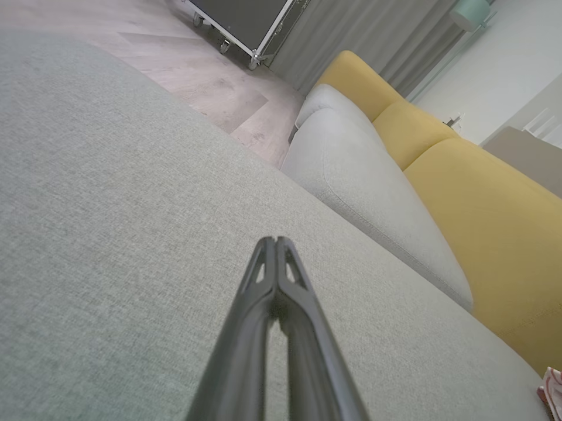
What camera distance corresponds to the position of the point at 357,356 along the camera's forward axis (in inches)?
8.45

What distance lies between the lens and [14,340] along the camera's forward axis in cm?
10.5

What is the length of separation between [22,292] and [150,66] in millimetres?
1460

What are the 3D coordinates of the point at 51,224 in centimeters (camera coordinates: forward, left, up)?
(14.5, 12.1, -0.7)

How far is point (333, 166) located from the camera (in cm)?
73.1

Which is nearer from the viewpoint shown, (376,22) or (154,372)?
(154,372)

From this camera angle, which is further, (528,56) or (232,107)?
(528,56)

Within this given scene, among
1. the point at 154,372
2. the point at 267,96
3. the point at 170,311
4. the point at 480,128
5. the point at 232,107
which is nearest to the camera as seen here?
the point at 154,372

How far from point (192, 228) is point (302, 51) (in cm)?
357.2

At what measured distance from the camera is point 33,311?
4.52 inches

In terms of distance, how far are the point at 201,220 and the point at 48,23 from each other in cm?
133.0

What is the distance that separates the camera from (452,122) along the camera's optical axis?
2.162m

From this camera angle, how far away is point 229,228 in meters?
0.229

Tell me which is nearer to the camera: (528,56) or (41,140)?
(41,140)

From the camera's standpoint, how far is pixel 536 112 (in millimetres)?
1600

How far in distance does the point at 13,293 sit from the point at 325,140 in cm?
89.5

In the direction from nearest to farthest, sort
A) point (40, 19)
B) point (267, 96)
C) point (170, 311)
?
point (170, 311), point (40, 19), point (267, 96)

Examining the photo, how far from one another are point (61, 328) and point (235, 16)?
2.616m

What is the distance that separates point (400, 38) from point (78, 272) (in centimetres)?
378.8

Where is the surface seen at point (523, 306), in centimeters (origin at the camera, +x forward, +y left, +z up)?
(69.1, -59.9, -23.8)

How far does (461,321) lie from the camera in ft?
1.347

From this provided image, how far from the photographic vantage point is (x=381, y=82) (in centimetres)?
258.1

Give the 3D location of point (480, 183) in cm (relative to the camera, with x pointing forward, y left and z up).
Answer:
(108.2, -75.0, 10.2)
